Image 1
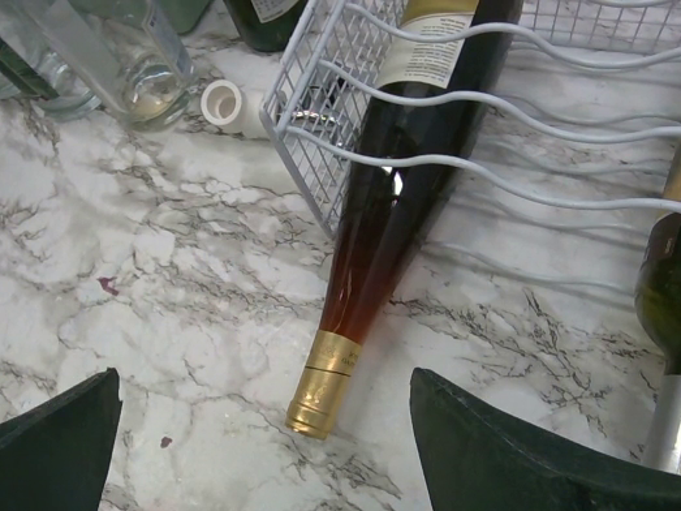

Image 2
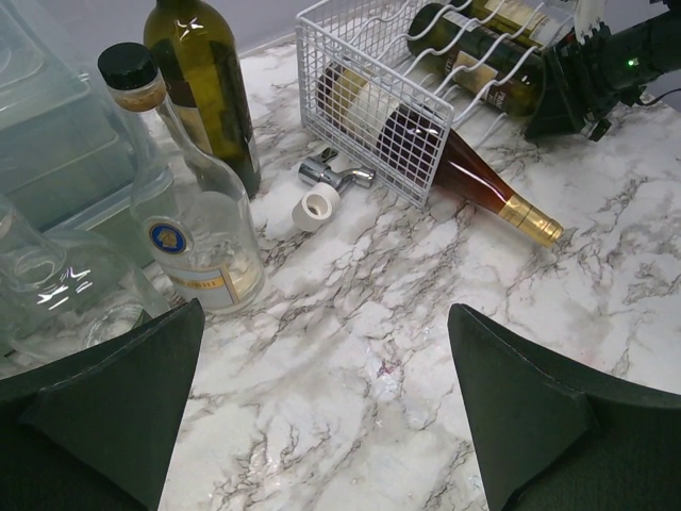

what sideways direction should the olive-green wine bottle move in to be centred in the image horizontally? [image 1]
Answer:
Left.
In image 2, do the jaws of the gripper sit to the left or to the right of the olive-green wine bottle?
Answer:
Right.
